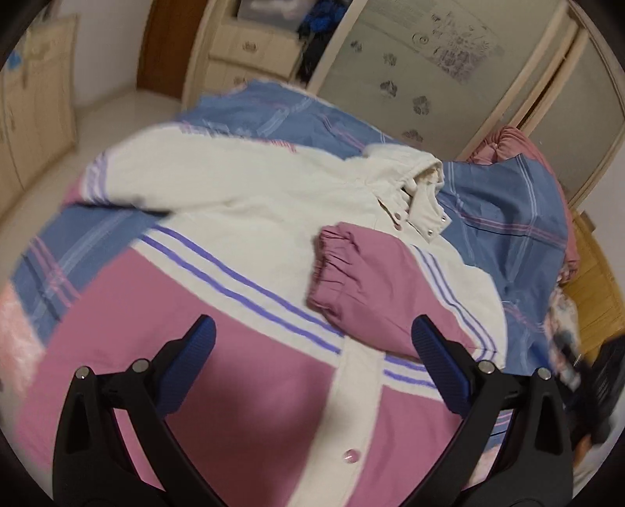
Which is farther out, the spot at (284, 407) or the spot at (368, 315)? The spot at (368, 315).
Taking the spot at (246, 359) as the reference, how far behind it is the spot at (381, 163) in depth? 251 millimetres.
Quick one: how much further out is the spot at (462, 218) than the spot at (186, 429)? 536 millimetres.
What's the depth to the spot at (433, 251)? 403 millimetres.
